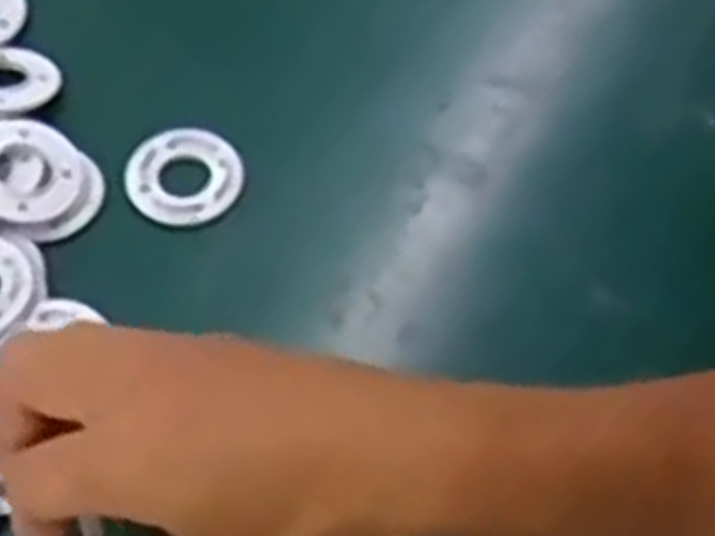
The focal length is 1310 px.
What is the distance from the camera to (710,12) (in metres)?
0.571

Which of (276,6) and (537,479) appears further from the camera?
(276,6)

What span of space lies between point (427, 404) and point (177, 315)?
17.7 cm

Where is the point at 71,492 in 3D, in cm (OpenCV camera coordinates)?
(-7.7, 6.1, 35.3)

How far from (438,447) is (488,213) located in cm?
16.3

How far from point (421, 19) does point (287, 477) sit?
0.269 m

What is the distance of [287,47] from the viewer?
545mm

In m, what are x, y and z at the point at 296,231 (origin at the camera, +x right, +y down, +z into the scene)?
(-0.024, -0.014, 0.520)

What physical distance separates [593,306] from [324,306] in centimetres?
10.2

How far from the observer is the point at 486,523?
1.161 feet

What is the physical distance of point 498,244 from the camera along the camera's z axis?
488mm

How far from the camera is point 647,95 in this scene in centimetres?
54.9

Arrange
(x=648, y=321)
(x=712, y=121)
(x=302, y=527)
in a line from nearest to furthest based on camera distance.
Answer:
1. (x=302, y=527)
2. (x=648, y=321)
3. (x=712, y=121)

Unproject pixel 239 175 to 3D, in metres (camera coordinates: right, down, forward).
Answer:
(-0.047, -0.036, 0.524)

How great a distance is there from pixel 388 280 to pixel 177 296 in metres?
0.082

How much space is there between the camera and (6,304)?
1.562 ft

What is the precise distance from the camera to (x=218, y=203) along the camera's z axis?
518 millimetres

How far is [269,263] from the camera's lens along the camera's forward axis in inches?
20.39

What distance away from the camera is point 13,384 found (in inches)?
14.89

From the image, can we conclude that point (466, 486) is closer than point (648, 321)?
Yes

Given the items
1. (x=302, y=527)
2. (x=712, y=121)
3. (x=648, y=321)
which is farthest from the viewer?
(x=712, y=121)

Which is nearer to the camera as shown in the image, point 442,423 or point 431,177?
point 442,423

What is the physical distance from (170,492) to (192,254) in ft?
0.612
